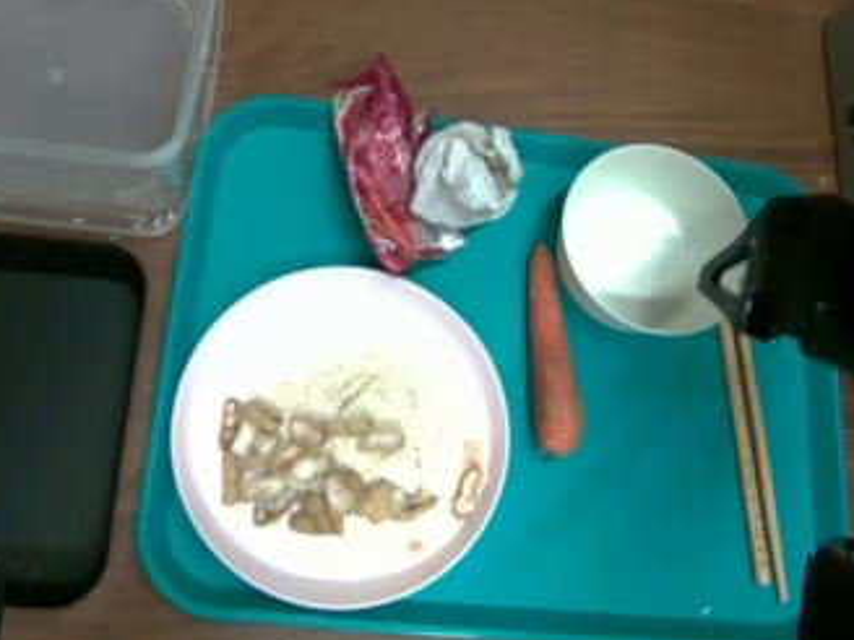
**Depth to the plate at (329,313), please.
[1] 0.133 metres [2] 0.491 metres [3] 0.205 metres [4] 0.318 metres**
2

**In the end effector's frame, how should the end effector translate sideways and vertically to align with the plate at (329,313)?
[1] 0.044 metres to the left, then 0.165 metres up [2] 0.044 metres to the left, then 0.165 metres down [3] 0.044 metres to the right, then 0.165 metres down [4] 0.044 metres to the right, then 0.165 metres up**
2

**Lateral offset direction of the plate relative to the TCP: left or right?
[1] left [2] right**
1

